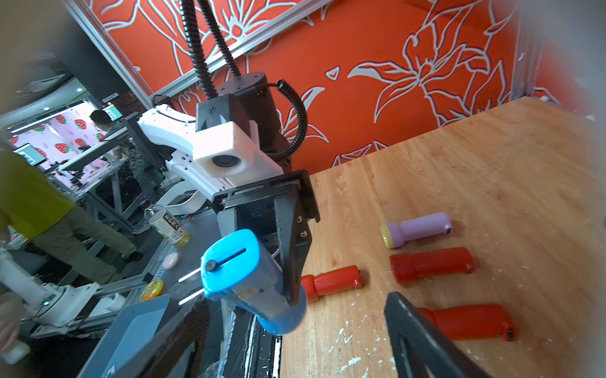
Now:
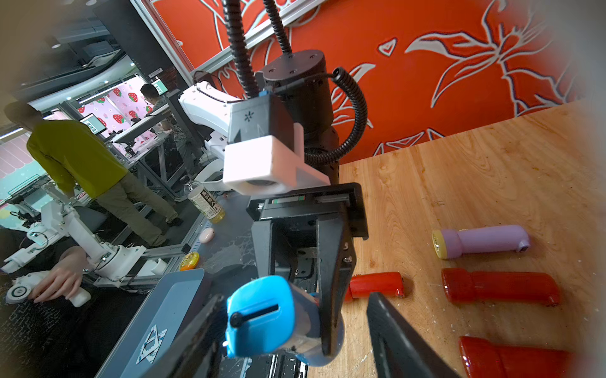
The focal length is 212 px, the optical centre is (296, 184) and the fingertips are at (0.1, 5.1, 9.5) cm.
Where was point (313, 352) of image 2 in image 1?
[281, 310]
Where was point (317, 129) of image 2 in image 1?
[268, 139]
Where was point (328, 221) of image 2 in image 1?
[283, 198]
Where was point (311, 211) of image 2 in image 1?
[269, 194]
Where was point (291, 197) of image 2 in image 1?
[251, 187]
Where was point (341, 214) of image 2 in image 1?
[294, 192]
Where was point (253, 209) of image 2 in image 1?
[218, 204]
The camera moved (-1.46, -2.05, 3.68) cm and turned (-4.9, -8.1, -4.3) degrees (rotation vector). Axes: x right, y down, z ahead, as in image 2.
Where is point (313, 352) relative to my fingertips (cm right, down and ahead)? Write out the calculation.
Same point in image 1: (281, 310)
Lens distortion: small
With the camera's turn undone = (281, 310) rotated by (4.9, 8.1, 4.3) degrees = (303, 286)
Parallax in y = 286 - 352 = -66 px
Pixels from centre = 286 - 184 = 102 px
Depth = (focal length * move down - pixels from centre * move ahead) / parallax = (212 * (-2.05) - 102 * 3.68) / (-66) = (-434.6 - 375.36) / (-66) = -809.96 / (-66) = 12.3 cm
Right of the camera: about 1.0 cm
Down from the camera: about 9.1 cm
Offset = (right, down, depth) - fingertips = (1.0, 9.1, 12.3) - (0.1, 5.1, 9.5) = (0.9, 4.0, 2.8) cm
Between the fingers? no
